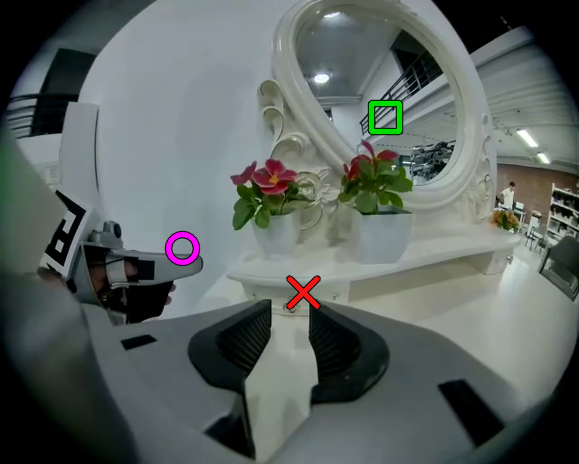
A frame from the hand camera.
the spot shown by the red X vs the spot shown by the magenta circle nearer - the spot shown by the red X
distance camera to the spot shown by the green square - 2770 mm
